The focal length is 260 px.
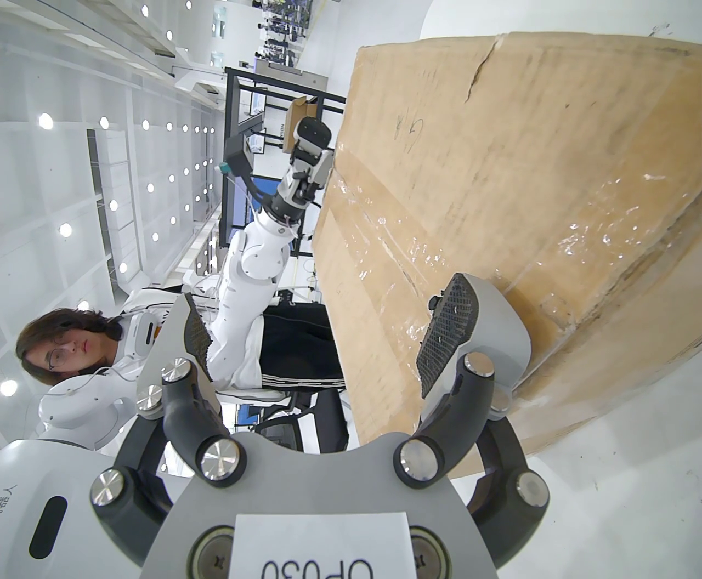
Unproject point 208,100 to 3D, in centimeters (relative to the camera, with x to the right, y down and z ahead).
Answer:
(-225.7, -321.4, 460.4)

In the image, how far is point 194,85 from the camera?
4324 mm

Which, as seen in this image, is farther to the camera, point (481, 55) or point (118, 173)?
point (118, 173)

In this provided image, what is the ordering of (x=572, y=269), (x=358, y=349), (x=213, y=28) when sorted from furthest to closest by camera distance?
(x=213, y=28), (x=358, y=349), (x=572, y=269)

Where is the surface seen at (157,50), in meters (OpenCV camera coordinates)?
(-2.698, -3.521, 3.803)

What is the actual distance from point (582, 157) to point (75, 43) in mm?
4320

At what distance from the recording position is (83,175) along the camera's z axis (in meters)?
2.908

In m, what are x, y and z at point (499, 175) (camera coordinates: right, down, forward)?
(0.063, -0.041, 0.098)

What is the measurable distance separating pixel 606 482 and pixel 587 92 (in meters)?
0.251

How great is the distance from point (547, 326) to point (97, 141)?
14.738 feet

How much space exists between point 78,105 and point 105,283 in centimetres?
210.8

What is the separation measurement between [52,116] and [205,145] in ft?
8.744

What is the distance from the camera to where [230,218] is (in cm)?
110.2

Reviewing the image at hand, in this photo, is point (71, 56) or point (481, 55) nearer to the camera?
point (481, 55)

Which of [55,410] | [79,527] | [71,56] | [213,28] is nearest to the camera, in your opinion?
[79,527]

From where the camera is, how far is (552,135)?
0.079 metres

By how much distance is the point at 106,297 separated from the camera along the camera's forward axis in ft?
11.508

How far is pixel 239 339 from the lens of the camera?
0.569 metres

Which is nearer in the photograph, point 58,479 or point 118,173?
point 58,479

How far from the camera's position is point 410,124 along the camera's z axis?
161mm

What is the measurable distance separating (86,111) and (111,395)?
3916 mm

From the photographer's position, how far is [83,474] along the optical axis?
0.335m

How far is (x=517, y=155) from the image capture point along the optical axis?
0.091m
